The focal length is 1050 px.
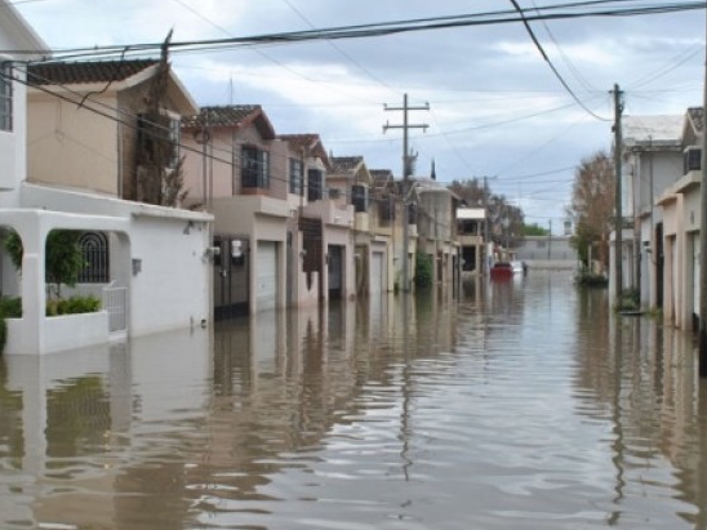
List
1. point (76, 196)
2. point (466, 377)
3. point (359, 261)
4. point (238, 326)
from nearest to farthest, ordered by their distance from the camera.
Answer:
1. point (466, 377)
2. point (76, 196)
3. point (238, 326)
4. point (359, 261)

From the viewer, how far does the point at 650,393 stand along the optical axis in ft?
50.4

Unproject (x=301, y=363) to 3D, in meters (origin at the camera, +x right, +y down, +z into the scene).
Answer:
(-0.99, 1.85, 19.85)

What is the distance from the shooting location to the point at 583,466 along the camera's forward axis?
990cm

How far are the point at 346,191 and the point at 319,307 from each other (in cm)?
1548

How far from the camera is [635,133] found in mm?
46643

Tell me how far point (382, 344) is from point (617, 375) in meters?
7.40

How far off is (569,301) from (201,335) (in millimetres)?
28085

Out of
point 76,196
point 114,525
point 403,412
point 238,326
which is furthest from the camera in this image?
point 238,326

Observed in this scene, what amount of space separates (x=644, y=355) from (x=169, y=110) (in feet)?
57.4

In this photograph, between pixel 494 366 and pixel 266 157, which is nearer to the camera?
pixel 494 366

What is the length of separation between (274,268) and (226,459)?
30769mm

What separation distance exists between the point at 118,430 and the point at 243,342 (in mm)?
12946

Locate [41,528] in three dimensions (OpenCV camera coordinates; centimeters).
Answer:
(-225, 190, 758)

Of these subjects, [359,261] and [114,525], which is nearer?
[114,525]

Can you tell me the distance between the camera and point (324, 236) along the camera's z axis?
47.5 meters

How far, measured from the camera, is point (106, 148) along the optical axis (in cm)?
2994

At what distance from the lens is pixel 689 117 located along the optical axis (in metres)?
36.6

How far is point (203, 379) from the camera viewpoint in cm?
1679

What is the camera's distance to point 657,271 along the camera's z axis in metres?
37.9

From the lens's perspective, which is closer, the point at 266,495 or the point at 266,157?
the point at 266,495

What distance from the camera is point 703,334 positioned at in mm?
16741

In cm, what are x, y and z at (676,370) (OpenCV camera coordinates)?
(566, 185, 1846)
